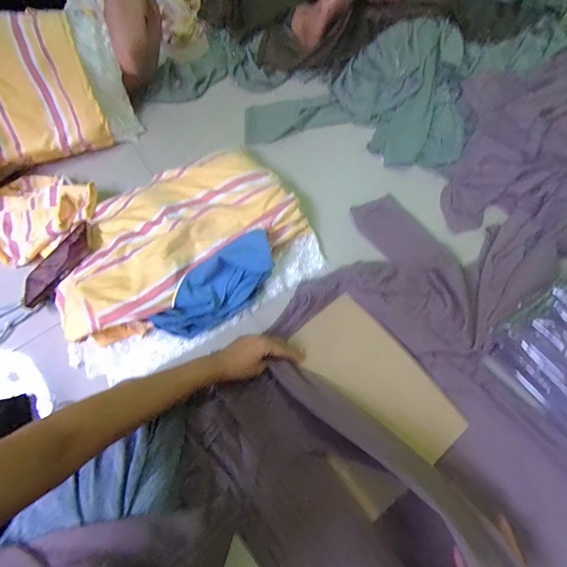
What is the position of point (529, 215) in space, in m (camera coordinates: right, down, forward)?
(0.437, -0.120, 0.639)

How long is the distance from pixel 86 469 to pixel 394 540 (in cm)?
39.6

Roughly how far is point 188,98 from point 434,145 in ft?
1.844

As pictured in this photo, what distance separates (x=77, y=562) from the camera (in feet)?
1.204

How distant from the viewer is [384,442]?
519 mm

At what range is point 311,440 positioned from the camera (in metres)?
0.530

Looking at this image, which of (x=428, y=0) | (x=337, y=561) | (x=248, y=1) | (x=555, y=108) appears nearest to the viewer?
(x=337, y=561)

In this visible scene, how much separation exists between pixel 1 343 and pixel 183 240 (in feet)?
1.167

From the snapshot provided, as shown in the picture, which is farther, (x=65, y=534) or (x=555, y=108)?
(x=555, y=108)

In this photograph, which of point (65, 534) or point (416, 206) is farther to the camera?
point (416, 206)

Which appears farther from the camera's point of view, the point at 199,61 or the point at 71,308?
the point at 199,61

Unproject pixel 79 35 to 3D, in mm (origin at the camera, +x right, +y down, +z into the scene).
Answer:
(-394, -478, 694)

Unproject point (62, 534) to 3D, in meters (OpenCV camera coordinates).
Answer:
(-0.232, 0.264, 0.378)

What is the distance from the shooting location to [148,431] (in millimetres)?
448

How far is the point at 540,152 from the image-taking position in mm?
653

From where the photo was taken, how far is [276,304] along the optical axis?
638 mm

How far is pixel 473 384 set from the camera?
0.546 m

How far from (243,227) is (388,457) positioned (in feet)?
1.349

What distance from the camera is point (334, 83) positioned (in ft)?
2.671

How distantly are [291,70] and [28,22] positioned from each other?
0.531m

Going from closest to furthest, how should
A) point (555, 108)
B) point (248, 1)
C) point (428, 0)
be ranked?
1. point (555, 108)
2. point (428, 0)
3. point (248, 1)

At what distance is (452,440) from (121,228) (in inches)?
23.78

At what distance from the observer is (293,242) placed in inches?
25.53
